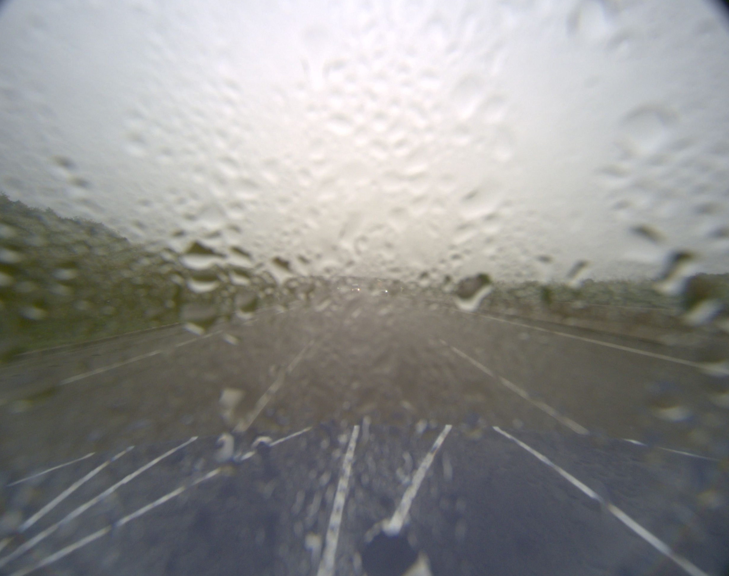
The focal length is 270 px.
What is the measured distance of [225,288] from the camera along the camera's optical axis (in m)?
27.3

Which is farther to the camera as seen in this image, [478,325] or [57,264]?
[57,264]

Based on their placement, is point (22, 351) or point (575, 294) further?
point (575, 294)

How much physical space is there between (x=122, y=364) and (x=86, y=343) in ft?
14.0

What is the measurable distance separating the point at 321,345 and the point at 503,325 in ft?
24.3

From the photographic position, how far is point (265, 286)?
3999 centimetres

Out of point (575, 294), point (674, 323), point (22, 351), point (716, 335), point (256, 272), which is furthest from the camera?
point (256, 272)

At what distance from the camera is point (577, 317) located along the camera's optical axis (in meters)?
9.07

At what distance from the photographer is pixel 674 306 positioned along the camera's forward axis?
21.8 ft

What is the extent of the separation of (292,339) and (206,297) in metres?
15.8

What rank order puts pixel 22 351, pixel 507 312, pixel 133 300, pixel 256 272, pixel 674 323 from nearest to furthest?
pixel 674 323, pixel 22 351, pixel 507 312, pixel 133 300, pixel 256 272

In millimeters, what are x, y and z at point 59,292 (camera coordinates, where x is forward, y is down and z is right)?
(12233, 188, -14233)

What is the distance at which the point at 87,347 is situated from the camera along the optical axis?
826 cm

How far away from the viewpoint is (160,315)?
15378 millimetres

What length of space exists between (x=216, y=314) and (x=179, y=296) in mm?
3858

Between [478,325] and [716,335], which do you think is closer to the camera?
[716,335]

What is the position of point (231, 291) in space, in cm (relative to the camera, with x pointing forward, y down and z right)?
(2799, 33, -1394)

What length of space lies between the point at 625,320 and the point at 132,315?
2019 cm

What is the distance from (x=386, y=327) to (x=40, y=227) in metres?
31.0

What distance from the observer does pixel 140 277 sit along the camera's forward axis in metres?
17.4

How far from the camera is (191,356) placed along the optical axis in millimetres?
6773

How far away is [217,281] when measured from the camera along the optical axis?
1080 inches

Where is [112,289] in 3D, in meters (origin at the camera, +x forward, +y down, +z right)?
(13.89, 0.10, -13.28)
